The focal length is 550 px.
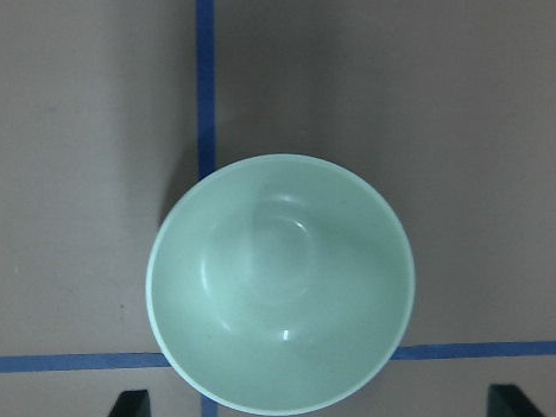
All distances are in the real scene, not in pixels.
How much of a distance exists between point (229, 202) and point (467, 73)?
15.9 centimetres

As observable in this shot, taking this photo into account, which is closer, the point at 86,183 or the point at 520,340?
the point at 86,183

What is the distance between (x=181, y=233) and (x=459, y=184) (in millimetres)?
172

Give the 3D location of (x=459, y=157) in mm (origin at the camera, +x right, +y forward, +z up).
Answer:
(109, 333, 31)

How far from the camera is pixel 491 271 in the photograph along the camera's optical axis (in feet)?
1.147

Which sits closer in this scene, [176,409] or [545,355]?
[176,409]

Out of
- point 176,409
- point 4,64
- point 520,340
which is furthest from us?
point 520,340

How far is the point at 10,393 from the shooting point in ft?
1.060

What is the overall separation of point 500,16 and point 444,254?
0.145 metres

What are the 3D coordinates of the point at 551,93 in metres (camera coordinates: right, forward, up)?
(0.165, 0.334, 0.070)

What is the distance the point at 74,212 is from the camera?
1.015ft

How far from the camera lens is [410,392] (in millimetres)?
358

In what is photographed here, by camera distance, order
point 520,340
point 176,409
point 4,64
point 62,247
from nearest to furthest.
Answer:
1. point 4,64
2. point 62,247
3. point 176,409
4. point 520,340

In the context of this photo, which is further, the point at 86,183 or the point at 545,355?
the point at 545,355

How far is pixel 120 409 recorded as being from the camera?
0.437 feet

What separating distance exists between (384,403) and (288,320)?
9.2 cm

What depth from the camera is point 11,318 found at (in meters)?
0.315

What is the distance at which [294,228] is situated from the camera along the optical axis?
31.9 centimetres

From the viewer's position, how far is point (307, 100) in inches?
12.40

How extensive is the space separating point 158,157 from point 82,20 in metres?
0.082

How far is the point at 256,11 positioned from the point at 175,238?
13.3cm

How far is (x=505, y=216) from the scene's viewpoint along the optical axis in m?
0.344

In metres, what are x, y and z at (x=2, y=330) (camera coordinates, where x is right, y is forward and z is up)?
(-0.158, 0.316, -0.070)
